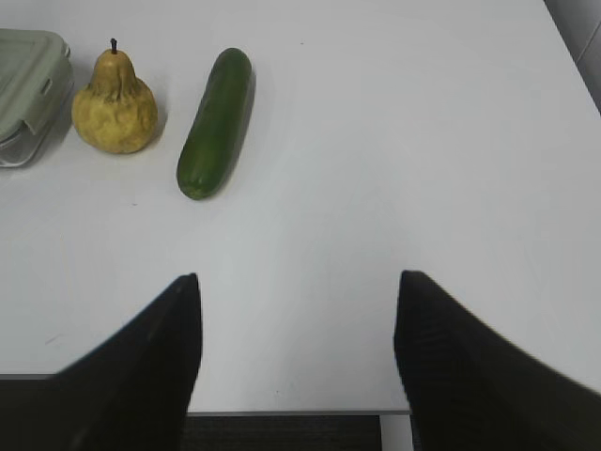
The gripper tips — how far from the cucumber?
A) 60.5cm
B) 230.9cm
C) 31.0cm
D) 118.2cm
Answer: C
